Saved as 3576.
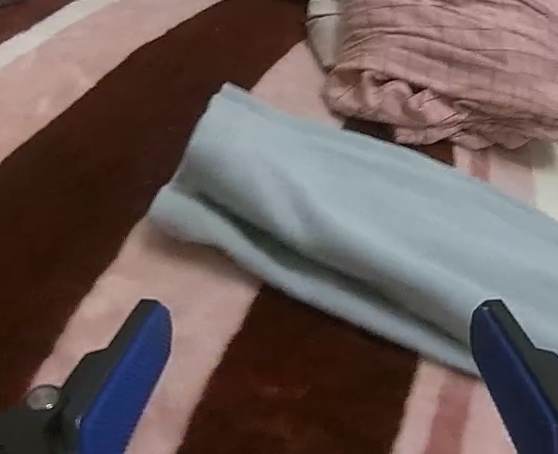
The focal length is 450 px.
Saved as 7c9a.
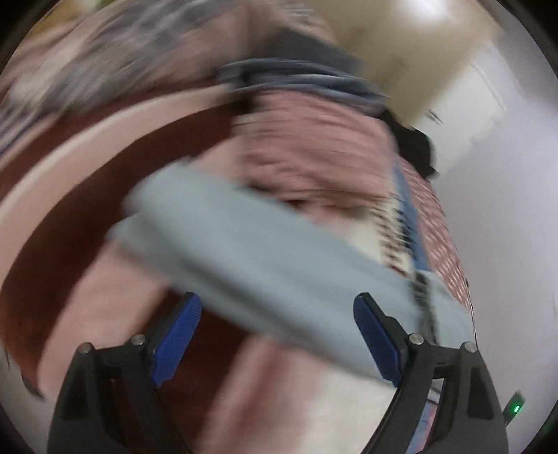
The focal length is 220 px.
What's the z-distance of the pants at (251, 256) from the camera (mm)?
Looks like 170 mm.

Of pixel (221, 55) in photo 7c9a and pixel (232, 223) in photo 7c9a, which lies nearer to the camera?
pixel (232, 223) in photo 7c9a

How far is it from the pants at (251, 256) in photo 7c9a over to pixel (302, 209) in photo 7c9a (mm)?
It comes to 105 mm.

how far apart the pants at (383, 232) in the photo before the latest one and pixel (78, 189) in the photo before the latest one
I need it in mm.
~139 mm

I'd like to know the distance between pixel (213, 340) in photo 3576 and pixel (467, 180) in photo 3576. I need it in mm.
roughly 177 mm

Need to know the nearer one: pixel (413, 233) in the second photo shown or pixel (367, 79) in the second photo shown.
Pixel (413, 233) in the second photo shown.

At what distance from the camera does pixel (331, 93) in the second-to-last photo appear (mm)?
Approximately 273 mm.

